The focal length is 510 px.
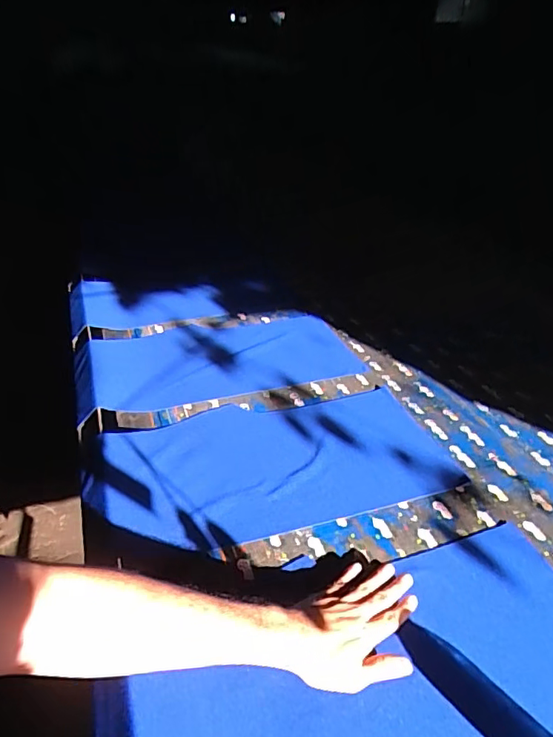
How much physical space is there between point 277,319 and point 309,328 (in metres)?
0.103

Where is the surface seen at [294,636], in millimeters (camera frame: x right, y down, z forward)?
(19, 275, 526)

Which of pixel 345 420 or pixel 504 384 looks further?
pixel 504 384

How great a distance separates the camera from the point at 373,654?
55.6 cm

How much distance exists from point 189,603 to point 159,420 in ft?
1.683

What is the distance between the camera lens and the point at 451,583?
2.157 feet

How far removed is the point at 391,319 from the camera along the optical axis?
4.448ft

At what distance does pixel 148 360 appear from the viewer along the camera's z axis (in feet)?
3.711

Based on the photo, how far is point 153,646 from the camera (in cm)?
47.4

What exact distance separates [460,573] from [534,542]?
13.9 centimetres

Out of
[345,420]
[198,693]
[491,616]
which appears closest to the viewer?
[198,693]

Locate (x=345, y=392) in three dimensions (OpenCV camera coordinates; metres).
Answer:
(0.140, 0.049, 1.043)

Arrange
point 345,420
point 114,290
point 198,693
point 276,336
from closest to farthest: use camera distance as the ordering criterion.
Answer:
point 198,693
point 345,420
point 276,336
point 114,290

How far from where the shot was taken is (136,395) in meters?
0.990

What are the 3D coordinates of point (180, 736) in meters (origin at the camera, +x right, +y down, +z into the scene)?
(-0.091, 0.350, 0.486)

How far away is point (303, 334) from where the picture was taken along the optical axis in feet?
4.053

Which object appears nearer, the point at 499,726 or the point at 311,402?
the point at 499,726

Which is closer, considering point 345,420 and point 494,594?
point 494,594

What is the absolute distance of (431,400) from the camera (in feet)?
3.357

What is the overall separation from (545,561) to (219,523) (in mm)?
453

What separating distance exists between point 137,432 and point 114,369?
23.8cm

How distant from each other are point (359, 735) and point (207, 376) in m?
0.693

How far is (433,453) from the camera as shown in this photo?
2.881 ft
